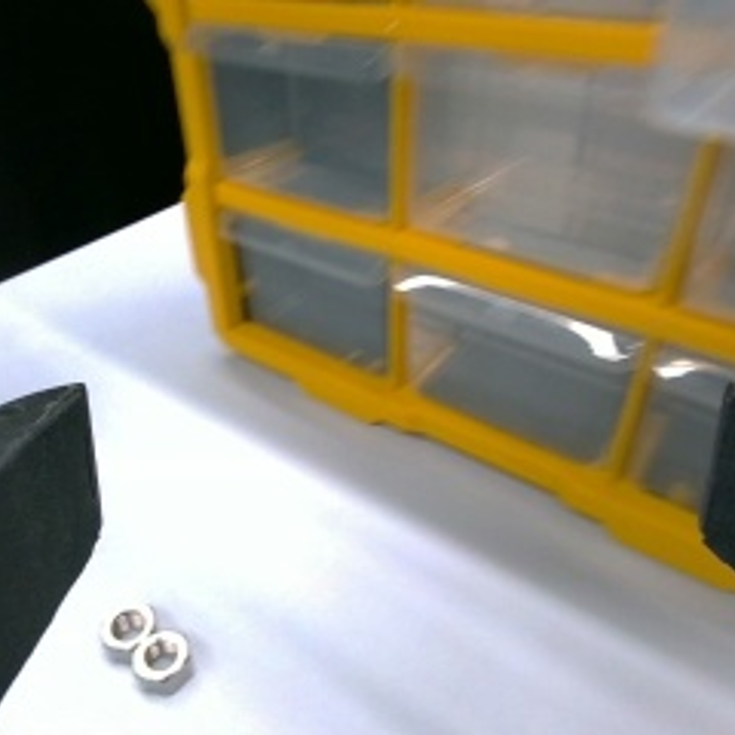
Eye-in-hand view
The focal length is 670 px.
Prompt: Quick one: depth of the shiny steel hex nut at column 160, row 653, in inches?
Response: 10.8 inches or so.

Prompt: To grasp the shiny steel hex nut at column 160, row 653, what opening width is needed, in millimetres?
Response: 23 millimetres wide.

